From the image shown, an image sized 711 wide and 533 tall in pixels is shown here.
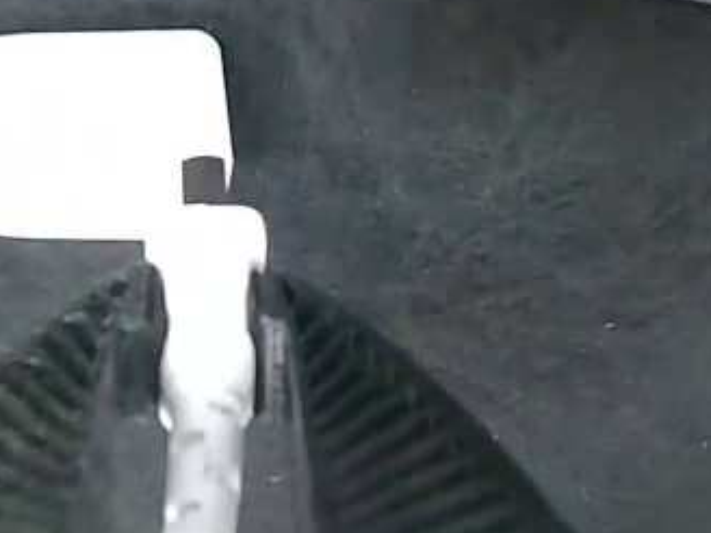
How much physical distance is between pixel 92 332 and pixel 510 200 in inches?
3.41

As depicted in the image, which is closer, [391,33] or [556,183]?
[391,33]

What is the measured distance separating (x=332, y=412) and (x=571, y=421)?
0.409ft

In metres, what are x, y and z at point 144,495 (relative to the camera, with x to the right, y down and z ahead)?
(-0.049, 0.053, 0.233)

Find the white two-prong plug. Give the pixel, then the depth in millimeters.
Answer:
(209,360), 123 millimeters

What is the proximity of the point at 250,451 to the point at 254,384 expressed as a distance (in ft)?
0.336

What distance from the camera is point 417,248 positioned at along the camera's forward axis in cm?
18.4

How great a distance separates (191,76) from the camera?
0.146 meters

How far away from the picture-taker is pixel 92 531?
0.312ft

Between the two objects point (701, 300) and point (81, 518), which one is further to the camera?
point (701, 300)

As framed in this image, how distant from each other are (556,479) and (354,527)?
0.154 m

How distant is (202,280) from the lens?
12.7 cm

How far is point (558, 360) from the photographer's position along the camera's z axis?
0.206 meters

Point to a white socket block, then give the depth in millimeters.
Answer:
(61, 133), 147 millimeters

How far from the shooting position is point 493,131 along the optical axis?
16.5cm

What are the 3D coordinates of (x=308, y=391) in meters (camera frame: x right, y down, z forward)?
(-0.005, 0.013, 0.109)

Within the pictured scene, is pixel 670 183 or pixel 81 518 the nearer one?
pixel 81 518

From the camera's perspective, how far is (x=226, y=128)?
150mm

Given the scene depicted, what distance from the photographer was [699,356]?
206 mm
